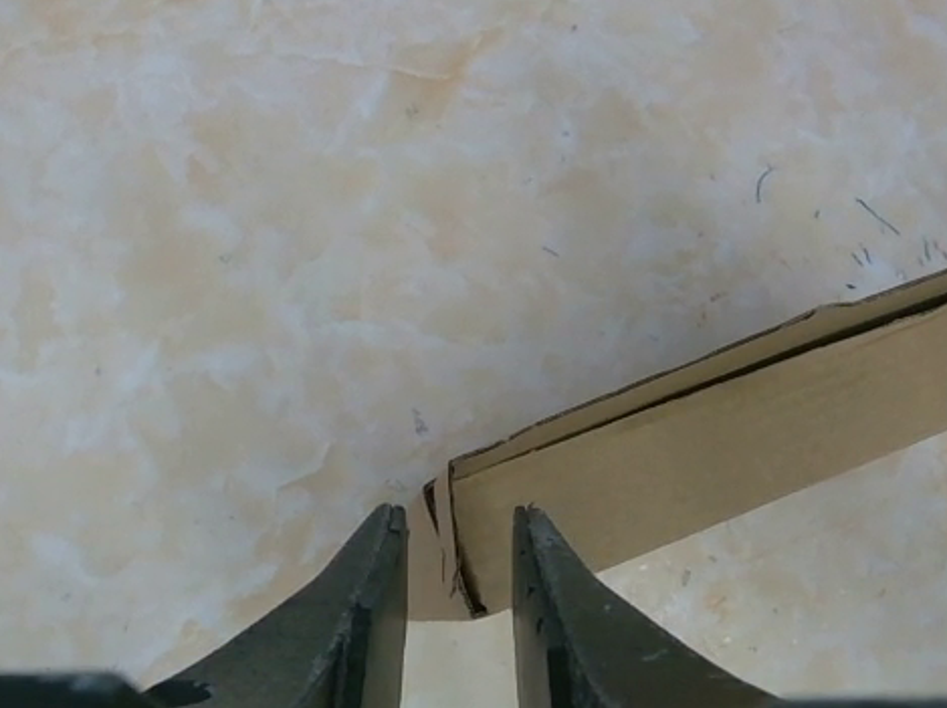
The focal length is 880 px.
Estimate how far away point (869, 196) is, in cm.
38.6
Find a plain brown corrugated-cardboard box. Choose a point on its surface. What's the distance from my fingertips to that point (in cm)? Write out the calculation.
Where the fingertips would meet: at (458, 531), depth ≈ 14.9 cm
Plain brown corrugated-cardboard box: at (661, 458), depth ≈ 19.6 cm
Forward = object depth - fingertip depth = 19.6 - 14.9 = 4.7 cm
Right of the fingertips ≈ 4.6 cm
Down from the fingertips ≈ -1.0 cm
Straight-line distance = sqrt(forward^2 + right^2 + down^2) = sqrt(4.7^2 + 4.6^2 + (-1.0)^2) = 6.7 cm
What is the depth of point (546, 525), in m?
0.14
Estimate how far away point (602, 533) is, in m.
0.19
